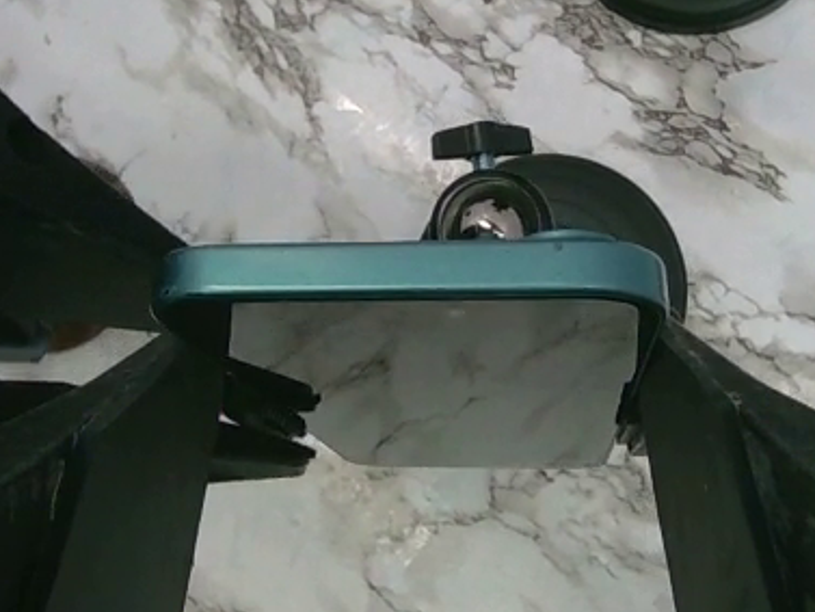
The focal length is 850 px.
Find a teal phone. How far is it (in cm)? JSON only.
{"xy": [422, 277], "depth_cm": 10.7}
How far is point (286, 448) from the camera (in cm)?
18.1
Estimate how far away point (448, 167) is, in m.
0.373
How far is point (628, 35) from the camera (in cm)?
36.7
